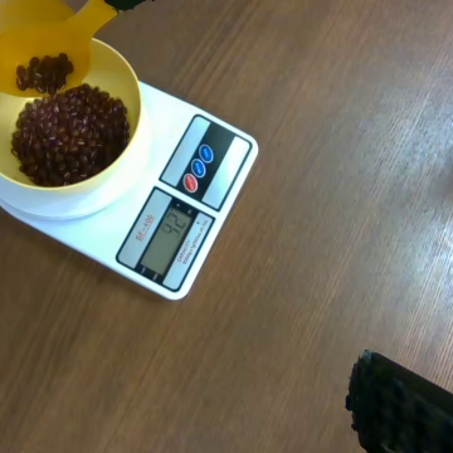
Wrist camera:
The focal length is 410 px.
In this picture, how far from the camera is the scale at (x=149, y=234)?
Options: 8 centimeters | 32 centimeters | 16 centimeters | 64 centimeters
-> 32 centimeters
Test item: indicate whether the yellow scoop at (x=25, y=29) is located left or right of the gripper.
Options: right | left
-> left
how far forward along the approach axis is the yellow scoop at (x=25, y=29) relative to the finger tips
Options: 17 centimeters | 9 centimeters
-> 17 centimeters
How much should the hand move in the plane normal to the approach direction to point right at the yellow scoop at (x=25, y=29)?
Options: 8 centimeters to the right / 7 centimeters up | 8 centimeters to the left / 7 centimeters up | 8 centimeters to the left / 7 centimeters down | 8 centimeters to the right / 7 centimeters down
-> 8 centimeters to the left / 7 centimeters up
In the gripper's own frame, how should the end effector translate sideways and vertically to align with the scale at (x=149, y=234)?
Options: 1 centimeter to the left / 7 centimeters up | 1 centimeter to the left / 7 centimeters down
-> 1 centimeter to the left / 7 centimeters down
